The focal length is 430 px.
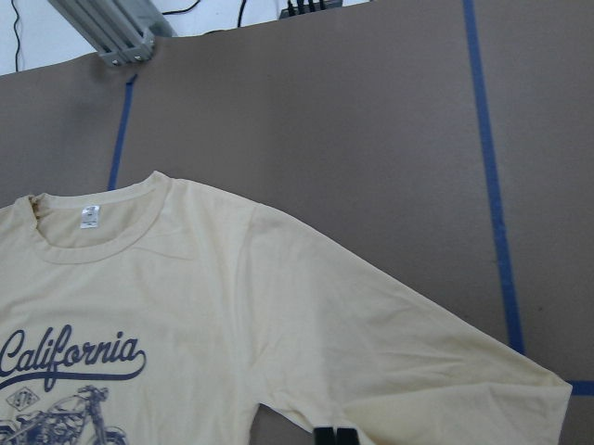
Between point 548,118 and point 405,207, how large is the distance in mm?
149

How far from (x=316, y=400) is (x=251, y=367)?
2.49 inches

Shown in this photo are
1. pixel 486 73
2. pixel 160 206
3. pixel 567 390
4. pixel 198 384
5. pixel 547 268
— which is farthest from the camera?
pixel 160 206

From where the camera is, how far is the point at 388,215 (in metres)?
0.39

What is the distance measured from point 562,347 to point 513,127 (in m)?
0.19

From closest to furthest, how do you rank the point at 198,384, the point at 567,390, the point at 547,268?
the point at 567,390
the point at 547,268
the point at 198,384

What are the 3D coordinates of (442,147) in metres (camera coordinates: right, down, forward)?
(0.134, -0.068, 0.398)

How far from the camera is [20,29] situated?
832 millimetres

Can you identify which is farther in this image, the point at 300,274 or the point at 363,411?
the point at 300,274

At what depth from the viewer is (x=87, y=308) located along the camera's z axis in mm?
441

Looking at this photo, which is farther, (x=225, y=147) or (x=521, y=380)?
(x=225, y=147)

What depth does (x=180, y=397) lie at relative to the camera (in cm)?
38.2

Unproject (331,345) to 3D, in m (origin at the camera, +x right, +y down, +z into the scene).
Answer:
(0.029, 0.105, 0.364)

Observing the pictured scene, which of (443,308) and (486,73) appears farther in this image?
(486,73)

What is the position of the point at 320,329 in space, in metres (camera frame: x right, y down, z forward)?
(0.019, 0.094, 0.371)

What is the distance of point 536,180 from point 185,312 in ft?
1.11

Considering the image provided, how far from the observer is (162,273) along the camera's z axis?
43.1 cm

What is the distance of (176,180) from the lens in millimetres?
466

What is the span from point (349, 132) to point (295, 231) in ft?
0.38

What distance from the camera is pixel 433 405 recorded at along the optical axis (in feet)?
1.06

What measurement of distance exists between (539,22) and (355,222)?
26.7cm

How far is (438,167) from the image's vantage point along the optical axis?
0.39 meters

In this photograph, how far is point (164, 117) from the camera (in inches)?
19.89
